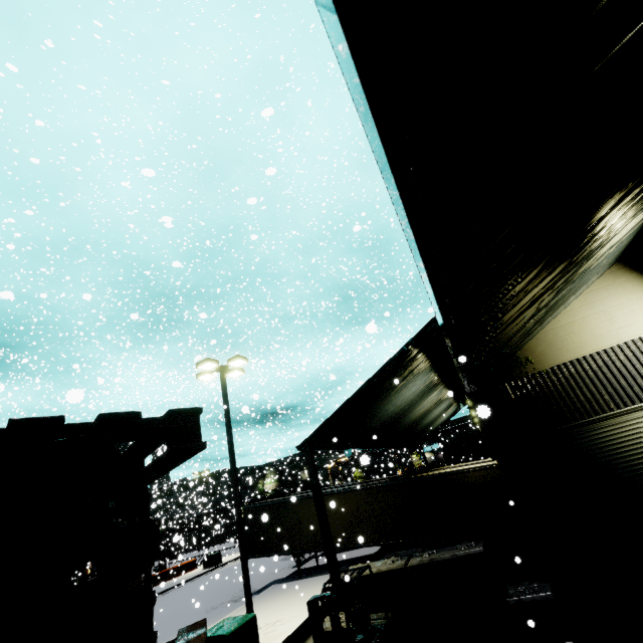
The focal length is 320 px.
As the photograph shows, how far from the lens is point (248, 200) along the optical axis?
4.90 meters

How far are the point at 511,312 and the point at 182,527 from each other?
89.3 m

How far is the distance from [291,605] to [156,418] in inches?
662

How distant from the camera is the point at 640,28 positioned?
2205mm

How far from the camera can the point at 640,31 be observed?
7.31 ft

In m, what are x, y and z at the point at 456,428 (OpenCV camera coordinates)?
(29.95, 23.71, 71.25)

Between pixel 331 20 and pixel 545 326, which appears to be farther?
pixel 545 326

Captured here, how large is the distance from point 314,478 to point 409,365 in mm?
5245

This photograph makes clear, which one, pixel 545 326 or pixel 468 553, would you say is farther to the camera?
pixel 545 326

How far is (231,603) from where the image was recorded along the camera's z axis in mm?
18094

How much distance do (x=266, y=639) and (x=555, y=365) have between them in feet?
42.2

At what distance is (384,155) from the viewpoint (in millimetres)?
1749

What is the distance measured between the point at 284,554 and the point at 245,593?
344 inches

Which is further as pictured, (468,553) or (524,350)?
(524,350)

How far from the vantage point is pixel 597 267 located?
7.84m

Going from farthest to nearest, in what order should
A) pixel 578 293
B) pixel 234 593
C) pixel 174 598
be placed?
pixel 174 598, pixel 234 593, pixel 578 293

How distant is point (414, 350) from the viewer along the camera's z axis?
11.3m

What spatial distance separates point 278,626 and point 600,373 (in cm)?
1366

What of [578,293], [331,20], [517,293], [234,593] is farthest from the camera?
[234,593]

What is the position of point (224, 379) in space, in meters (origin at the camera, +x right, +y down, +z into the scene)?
(-4.30, 2.56, 14.27)

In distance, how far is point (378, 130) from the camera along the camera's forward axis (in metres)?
1.60

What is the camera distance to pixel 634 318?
28.2 ft

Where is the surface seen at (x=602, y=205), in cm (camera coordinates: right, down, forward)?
(394, -163, 452)
